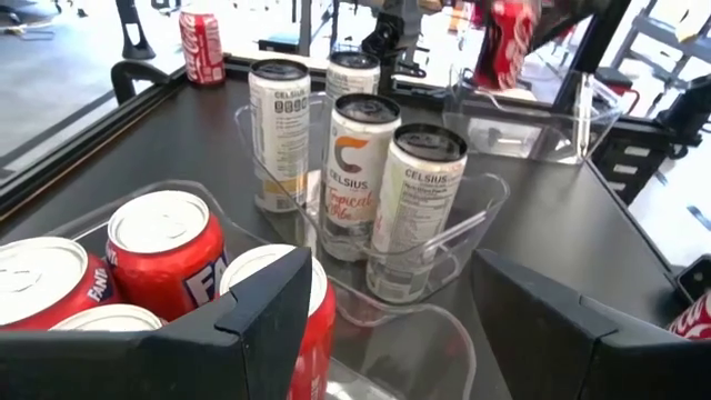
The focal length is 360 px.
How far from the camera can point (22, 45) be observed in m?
3.083

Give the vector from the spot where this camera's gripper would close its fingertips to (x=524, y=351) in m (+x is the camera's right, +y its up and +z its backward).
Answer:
(0.026, -0.013, 0.033)

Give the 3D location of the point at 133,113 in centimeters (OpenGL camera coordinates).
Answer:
(-34.9, 13.9, -55.3)

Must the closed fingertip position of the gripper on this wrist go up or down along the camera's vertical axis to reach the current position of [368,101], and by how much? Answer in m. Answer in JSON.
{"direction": "up", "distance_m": 0.104}

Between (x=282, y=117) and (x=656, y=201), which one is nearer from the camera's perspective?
(x=282, y=117)

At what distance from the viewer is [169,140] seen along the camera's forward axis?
52.2 cm

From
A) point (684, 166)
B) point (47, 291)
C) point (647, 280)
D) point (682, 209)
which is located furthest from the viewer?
point (684, 166)

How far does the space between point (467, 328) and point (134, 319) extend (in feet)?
0.888

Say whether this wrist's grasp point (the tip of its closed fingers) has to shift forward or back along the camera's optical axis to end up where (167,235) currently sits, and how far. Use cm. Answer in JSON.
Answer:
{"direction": "forward", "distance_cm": 9.7}

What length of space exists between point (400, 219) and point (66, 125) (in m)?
2.704

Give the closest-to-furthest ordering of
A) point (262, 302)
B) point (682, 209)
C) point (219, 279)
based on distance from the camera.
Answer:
1. point (262, 302)
2. point (219, 279)
3. point (682, 209)

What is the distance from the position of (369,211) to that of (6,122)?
285.4cm

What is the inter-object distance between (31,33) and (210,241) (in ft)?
14.914

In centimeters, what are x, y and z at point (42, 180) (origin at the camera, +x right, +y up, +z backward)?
(-36.7, 2.7, -41.3)

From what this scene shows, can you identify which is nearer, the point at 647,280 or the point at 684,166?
the point at 647,280

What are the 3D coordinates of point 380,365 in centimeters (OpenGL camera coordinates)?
(1.7, -13.1, -29.1)

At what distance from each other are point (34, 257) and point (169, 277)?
65 millimetres

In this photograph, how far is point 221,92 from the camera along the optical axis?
66.7 centimetres

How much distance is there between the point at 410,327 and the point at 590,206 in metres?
0.362

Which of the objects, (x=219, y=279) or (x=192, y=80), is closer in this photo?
(x=219, y=279)

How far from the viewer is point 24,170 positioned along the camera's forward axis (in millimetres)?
406

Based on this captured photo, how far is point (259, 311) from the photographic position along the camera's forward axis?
0.220 ft

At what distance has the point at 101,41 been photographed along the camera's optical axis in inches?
132.20

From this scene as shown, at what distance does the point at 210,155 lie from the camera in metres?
0.502

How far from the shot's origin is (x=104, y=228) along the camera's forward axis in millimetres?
370

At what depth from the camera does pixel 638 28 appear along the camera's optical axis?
3345mm

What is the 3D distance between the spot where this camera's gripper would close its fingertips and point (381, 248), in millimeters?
194
